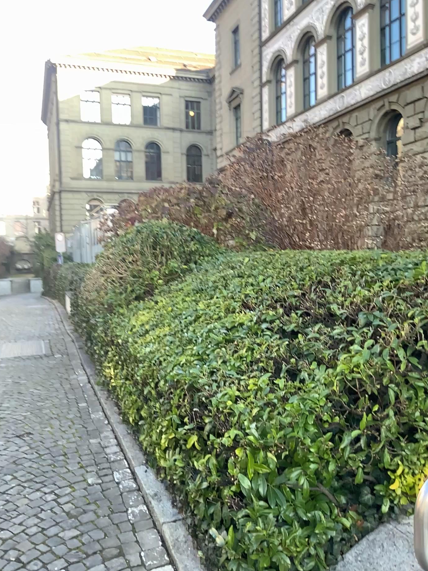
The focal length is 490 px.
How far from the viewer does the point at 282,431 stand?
2.13 m

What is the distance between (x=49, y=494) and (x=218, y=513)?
4.66 feet

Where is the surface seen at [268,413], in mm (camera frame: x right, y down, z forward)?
(248, 577, 2229)

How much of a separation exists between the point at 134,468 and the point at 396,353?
2.15 metres

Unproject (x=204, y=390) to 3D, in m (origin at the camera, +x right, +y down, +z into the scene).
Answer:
(-0.05, 0.58, 2.74)

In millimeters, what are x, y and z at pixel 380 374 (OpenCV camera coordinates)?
(786, 419, 2338)

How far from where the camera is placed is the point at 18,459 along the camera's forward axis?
3818mm

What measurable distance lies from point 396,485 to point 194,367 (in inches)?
52.0

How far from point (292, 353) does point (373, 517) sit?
2.81 ft

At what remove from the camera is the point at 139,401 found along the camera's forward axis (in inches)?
153

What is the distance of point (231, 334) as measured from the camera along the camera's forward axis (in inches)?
129

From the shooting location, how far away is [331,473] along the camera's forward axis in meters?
2.15

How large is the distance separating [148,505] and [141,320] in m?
2.10

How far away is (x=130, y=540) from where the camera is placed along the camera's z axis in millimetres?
2720

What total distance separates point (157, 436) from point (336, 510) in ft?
4.60

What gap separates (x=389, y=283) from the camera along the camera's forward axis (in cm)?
299

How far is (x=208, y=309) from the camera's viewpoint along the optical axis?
4037 millimetres

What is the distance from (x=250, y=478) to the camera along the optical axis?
2.21 metres
